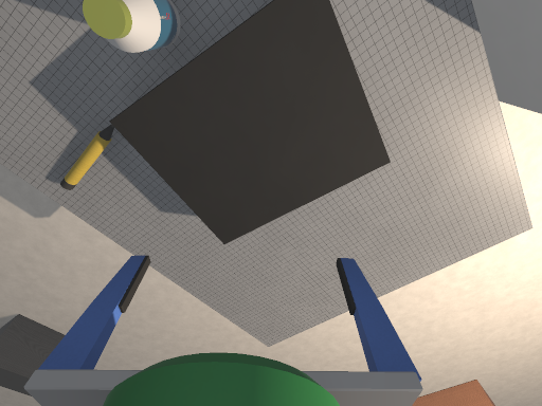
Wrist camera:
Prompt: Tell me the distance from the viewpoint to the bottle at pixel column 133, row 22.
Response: about 0.218 metres

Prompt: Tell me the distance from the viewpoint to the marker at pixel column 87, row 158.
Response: about 0.369 metres

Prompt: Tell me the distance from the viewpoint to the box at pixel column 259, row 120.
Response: about 0.303 metres

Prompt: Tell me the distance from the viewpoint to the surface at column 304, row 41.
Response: about 0.263 metres

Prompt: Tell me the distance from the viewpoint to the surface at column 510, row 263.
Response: about 1.528 metres

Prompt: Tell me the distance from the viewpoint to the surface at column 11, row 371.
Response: about 1.468 metres

